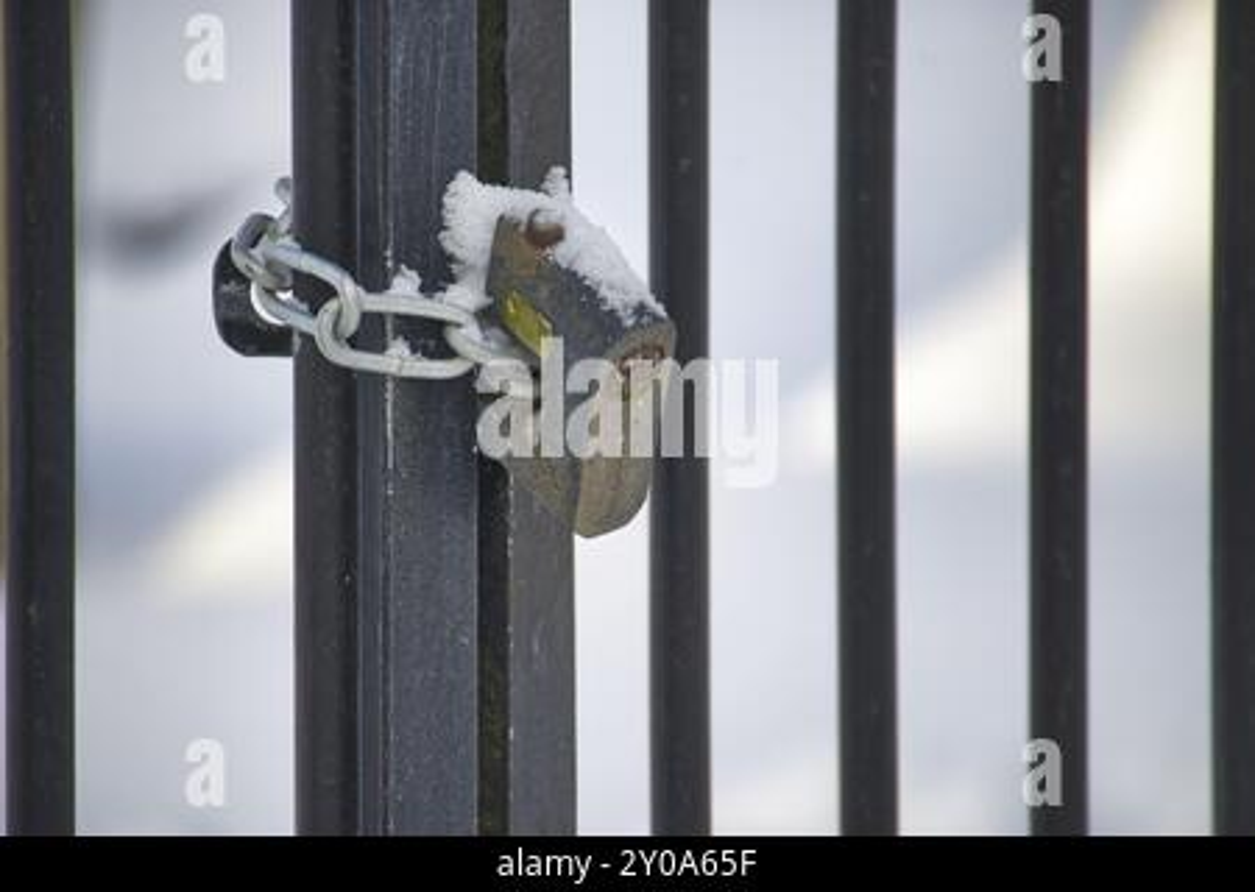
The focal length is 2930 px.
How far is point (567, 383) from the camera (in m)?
0.788
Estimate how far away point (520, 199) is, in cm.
80.9
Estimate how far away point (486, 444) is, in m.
0.810
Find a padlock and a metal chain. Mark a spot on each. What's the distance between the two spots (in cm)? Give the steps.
Padlock: pixel (581, 338), depth ≈ 78.7 cm
Metal chain: pixel (352, 305), depth ≈ 76.7 cm
Offset across the image ≈ 6.0 cm
Depth offset = 78.7 − 76.7 = 2.0 cm
Straight-line distance = √(offset across the image² + depth offset²) = √(6.0² + 2.0²) = 6.3 cm
